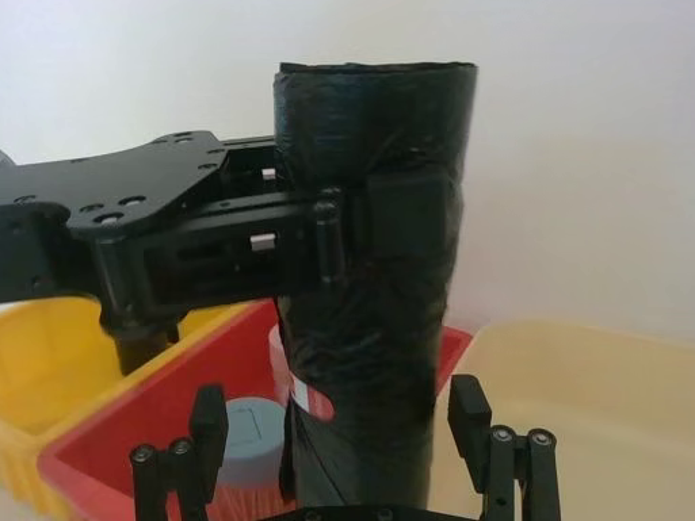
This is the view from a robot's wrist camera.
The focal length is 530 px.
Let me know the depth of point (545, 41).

The distance from the camera to point (545, 41) is 14.8 inches.

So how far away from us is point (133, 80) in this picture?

The range from the camera to point (133, 80) is 21.4 inches.

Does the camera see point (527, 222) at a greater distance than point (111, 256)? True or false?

true

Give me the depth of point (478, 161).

The estimated depth of point (478, 161) from the camera is 16.6 inches.

